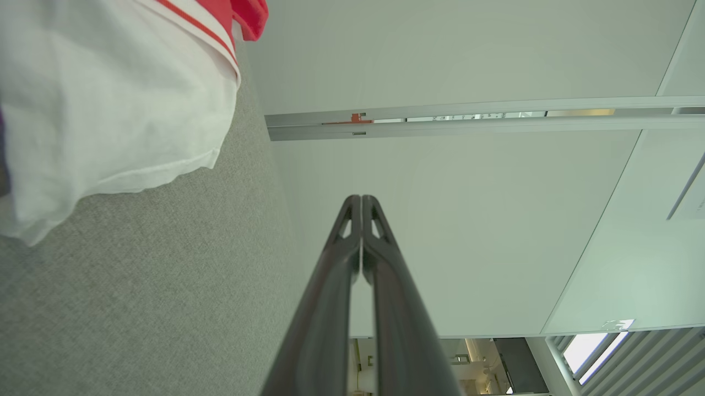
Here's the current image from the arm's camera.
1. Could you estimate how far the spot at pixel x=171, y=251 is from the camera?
The depth of the spot at pixel x=171, y=251 is 18.3 centimeters.
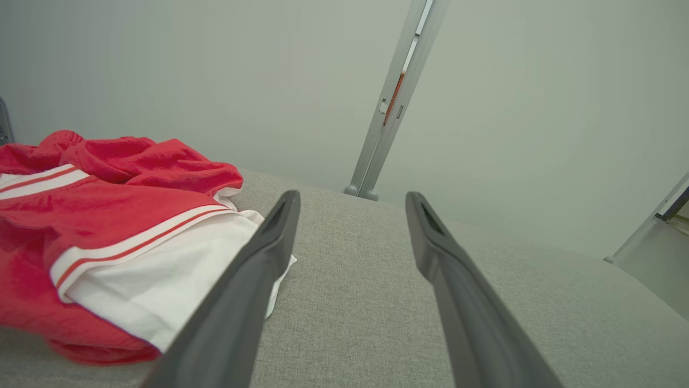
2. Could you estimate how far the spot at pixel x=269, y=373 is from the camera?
The depth of the spot at pixel x=269, y=373 is 19.1 centimeters.
